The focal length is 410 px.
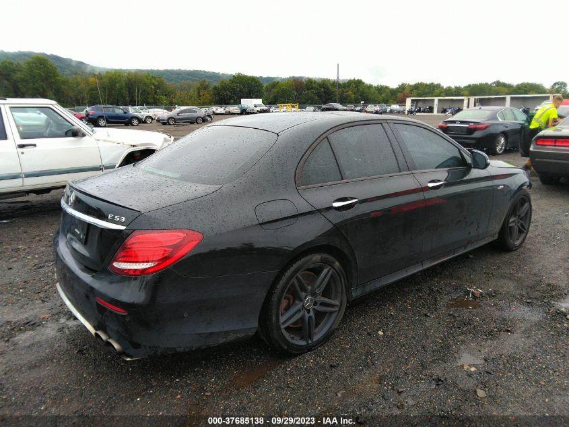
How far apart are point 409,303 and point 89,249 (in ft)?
8.57

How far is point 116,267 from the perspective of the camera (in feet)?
7.41

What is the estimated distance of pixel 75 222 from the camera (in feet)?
8.69

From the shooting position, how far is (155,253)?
7.18 feet

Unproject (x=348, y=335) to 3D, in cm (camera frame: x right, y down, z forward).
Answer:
(49, 93, 309)

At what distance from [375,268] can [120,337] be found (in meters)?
1.87

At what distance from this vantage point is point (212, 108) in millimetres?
63062

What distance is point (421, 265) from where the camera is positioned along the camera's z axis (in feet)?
11.7

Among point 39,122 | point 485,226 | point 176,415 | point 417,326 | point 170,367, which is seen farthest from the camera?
point 39,122

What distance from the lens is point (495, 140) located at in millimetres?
11945

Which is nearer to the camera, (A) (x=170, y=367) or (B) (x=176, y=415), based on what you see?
(B) (x=176, y=415)

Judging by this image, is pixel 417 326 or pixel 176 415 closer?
pixel 176 415

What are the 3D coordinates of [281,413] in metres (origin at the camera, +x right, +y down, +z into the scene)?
(-0.02, 1.13, 2.30)

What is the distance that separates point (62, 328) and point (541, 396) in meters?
3.33

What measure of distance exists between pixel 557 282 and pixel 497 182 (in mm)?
1127

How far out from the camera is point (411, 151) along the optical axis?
3.54 metres

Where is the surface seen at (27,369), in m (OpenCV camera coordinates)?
(-1.68, 1.02, 2.66)

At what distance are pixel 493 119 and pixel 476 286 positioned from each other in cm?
1000

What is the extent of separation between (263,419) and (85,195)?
5.73 ft

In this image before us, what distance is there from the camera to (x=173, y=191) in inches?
99.7

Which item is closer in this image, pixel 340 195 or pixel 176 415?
pixel 176 415

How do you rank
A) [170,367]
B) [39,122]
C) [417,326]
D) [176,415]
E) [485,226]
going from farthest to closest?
[39,122]
[485,226]
[417,326]
[170,367]
[176,415]

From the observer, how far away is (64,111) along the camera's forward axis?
6.18 metres
